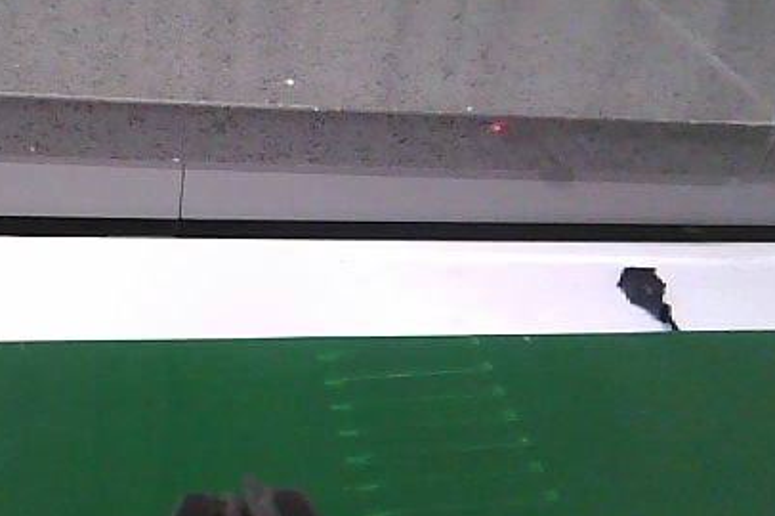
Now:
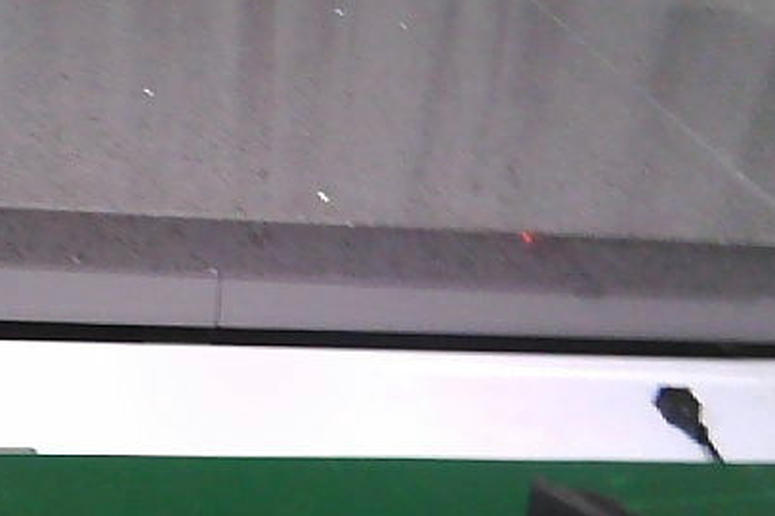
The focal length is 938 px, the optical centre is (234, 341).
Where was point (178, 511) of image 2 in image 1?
[138, 393]
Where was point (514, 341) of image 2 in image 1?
[484, 232]
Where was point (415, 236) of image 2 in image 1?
[383, 121]
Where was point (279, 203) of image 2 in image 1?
[243, 89]
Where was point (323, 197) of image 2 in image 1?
[290, 83]
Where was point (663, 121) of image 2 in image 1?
[639, 6]
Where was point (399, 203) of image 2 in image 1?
[367, 88]
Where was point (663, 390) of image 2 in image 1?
[626, 271]
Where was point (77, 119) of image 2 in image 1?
[32, 5]
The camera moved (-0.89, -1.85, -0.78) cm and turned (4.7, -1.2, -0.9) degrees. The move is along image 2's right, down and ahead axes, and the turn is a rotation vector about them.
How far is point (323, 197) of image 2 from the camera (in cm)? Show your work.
In image 1: (290, 83)
Lens distortion: small
Without the rotation = (290, 83) rotated by (-4.7, 1.2, 0.9) degrees = (312, 165)
Parallax in y = 165 − 197 = -32 px
Pixels from centre = 165 − 341 = -176 px
Depth = (focal length × move down − pixels from centre × move ahead) ÷ parallax = (938 × (-1.85) − (-176) × (-0.78)) ÷ (-32) = (-1735.3 − 137.28) ÷ (-32) = -1872.58 ÷ (-32) = 58.5 cm
